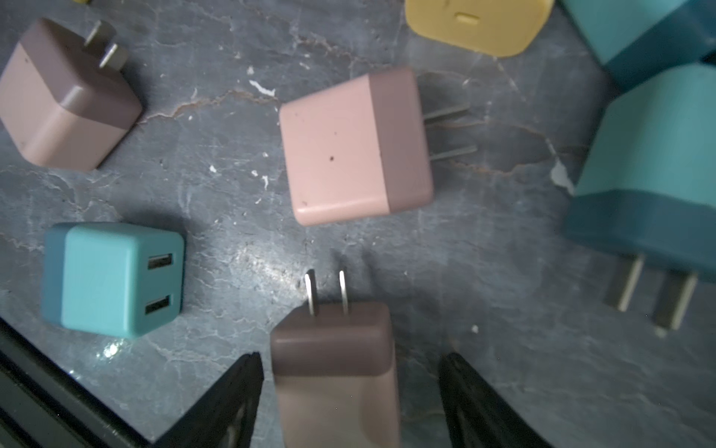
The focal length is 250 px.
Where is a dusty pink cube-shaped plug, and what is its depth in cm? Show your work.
Position in the image: (335, 372)
Edges: (271, 364), (395, 356)
Apparent size = √((395 - 271)² + (364 - 356)²) = 124 px
Physical size ≈ 4.2 cm
Distance from the camera = focal length × physical size / apparent size = 250 × 4.2 / 124 = 8.5 cm
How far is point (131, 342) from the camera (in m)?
0.129
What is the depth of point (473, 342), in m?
0.096
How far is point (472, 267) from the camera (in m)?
0.096
